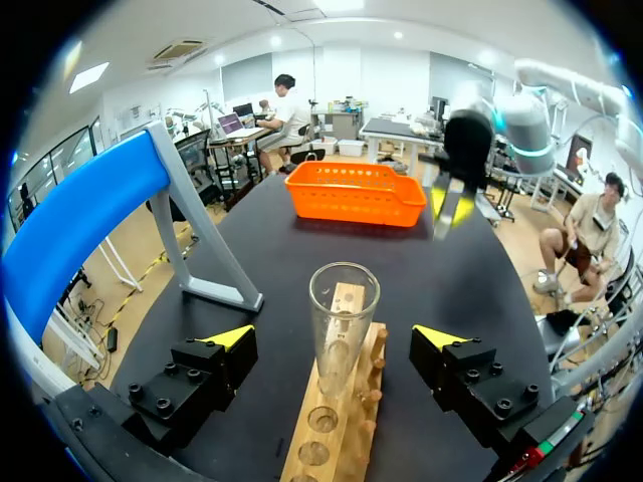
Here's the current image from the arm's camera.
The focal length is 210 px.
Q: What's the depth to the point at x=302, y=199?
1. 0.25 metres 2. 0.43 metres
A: 2. 0.43 metres
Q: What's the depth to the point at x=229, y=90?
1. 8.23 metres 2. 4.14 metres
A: 2. 4.14 metres
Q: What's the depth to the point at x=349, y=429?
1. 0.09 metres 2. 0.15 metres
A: 2. 0.15 metres
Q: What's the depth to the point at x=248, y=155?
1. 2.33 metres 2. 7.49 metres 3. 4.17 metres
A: 1. 2.33 metres
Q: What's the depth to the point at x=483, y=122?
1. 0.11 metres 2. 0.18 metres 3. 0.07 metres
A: 2. 0.18 metres
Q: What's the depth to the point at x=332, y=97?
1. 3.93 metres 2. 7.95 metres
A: 1. 3.93 metres
